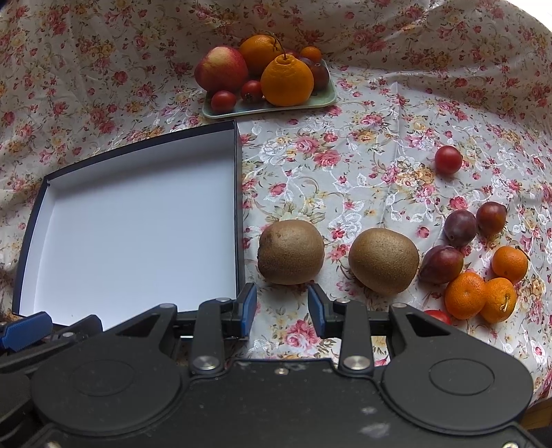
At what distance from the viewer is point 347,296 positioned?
0.666 ft

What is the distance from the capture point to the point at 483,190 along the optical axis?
9.20 inches

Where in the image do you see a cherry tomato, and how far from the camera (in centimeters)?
(447,159), 23.1 centimeters

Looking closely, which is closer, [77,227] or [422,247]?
[422,247]

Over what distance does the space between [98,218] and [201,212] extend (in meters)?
0.145

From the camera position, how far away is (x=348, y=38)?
309mm

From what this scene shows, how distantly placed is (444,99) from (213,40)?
38.0 centimetres

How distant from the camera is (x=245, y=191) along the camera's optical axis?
0.257 meters

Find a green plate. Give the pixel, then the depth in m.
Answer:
[269, 107], 0.311 m

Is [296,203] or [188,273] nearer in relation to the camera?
[188,273]

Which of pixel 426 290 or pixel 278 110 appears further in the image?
pixel 278 110

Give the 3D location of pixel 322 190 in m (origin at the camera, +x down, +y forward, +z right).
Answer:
(-0.034, 0.250, 0.038)

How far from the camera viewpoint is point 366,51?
31.5 centimetres

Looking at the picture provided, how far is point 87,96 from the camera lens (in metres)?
0.291

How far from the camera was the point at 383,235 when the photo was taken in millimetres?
183

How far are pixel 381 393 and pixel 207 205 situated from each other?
0.232 m

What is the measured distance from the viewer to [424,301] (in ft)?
0.630

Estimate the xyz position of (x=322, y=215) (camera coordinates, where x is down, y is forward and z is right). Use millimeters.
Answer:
(-10, 238, 36)

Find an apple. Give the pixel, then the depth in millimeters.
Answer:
(221, 69), 281 millimeters

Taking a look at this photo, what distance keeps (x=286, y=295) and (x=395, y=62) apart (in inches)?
14.91
